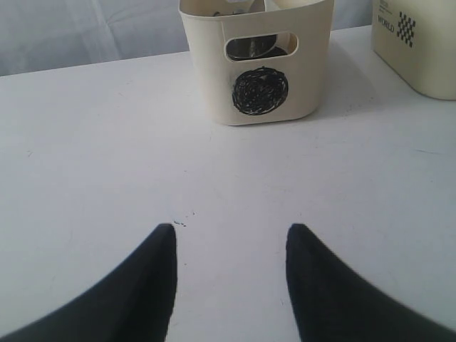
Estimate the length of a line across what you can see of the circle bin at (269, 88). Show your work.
True size ≈ 15.3 cm
Edge pixels: (193, 62), (325, 62)
Size in pixels = 325 − 193 = 132 px
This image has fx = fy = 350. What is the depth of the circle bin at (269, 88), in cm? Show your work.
Depth = focal length × true size / size in pixels = 350 × 15.3 / 132 = 40.6 cm
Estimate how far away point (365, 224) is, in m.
0.31
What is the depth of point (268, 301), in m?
0.26
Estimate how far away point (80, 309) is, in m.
0.07
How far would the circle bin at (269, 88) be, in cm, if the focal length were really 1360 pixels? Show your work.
Depth = focal length × true size / size in pixels = 1360 × 15.3 / 132 = 157.6 cm
